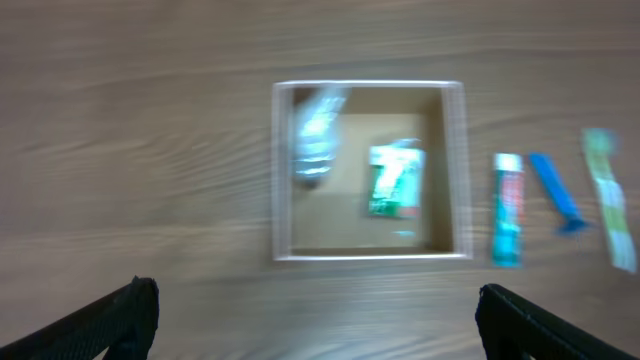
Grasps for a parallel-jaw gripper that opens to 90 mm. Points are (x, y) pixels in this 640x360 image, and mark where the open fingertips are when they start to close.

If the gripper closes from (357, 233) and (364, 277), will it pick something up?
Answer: Yes

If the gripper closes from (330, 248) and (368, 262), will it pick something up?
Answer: No

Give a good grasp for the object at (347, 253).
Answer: [[346, 243], [348, 266]]

